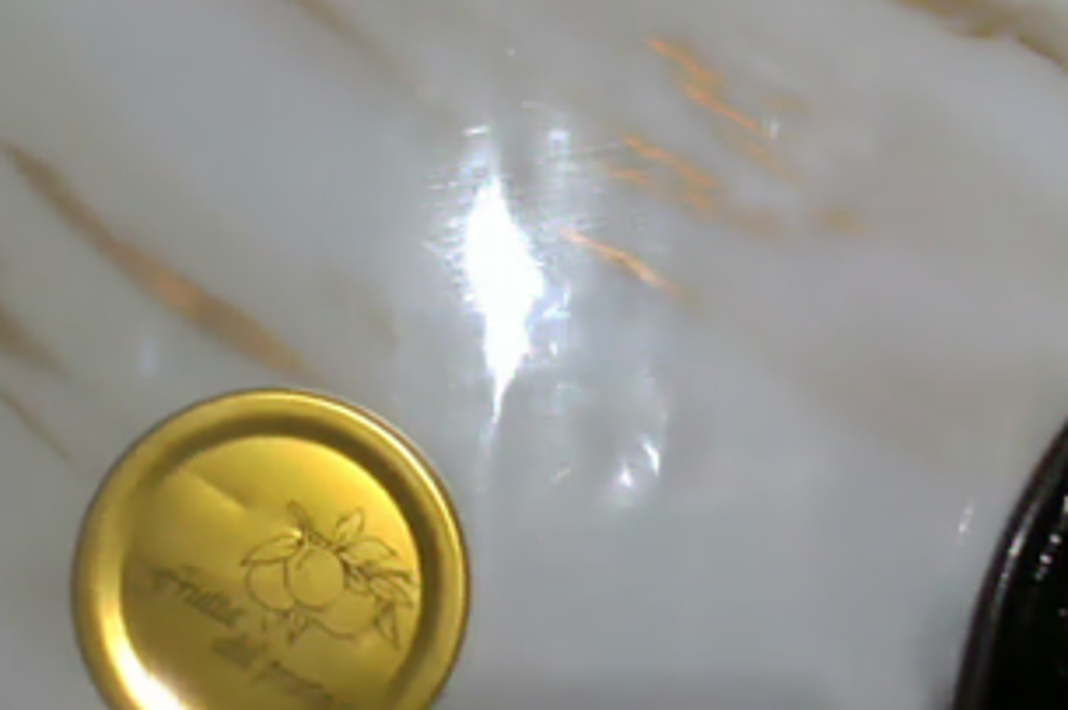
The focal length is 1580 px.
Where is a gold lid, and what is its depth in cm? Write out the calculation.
Pixel: (271, 564)
Edges: (75, 589), (467, 589)
Span in the image = 467 - 75 = 392 px
Actual span ~ 7.0 cm
Depth = focal length * actual span / span in the image = 1580 * 7.0 / 392 = 28.2 cm
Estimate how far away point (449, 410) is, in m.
0.29
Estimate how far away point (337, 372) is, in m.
0.30
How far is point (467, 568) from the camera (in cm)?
28.7
